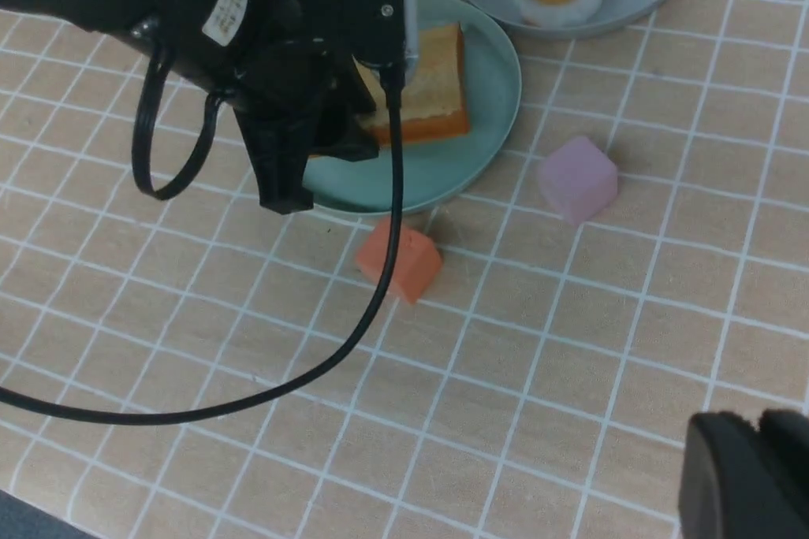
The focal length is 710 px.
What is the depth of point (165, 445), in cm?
45.6
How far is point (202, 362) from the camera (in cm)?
47.5
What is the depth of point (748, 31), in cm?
49.2
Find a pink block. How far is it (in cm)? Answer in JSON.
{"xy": [575, 169], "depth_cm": 43.4}
